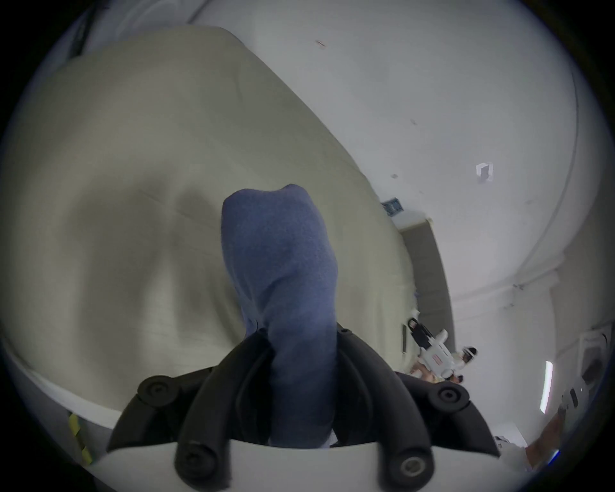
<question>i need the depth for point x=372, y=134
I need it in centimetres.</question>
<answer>About 92.0cm</answer>
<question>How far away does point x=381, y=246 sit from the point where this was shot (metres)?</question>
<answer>About 0.874m</answer>
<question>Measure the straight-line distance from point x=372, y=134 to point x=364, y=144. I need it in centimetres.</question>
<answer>About 9.0cm</answer>
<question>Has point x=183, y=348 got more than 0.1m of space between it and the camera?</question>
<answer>Yes</answer>
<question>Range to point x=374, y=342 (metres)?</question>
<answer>About 0.533m</answer>
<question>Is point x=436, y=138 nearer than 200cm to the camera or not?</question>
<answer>Yes</answer>
